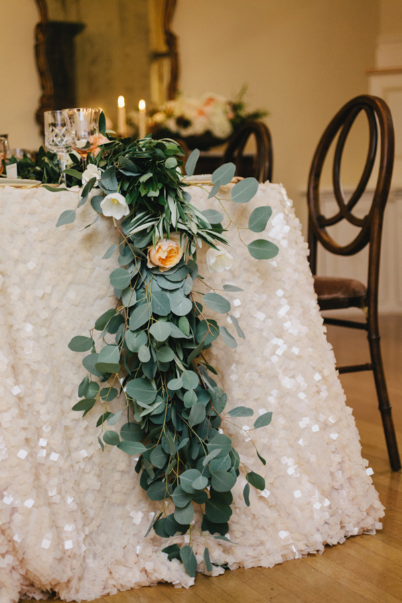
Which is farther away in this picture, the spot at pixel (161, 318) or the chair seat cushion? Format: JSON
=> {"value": "chair seat cushion"}
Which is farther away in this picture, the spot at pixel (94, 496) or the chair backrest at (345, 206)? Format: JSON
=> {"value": "chair backrest at (345, 206)"}
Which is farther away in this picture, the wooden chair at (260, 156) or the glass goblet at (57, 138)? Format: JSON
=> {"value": "wooden chair"}
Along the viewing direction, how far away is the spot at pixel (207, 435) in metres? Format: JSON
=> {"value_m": 1.67}
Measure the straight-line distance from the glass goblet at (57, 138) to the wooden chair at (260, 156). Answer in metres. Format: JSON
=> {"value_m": 1.09}
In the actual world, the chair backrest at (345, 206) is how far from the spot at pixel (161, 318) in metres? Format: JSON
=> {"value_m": 0.92}
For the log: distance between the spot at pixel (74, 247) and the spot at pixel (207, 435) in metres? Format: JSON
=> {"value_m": 0.44}
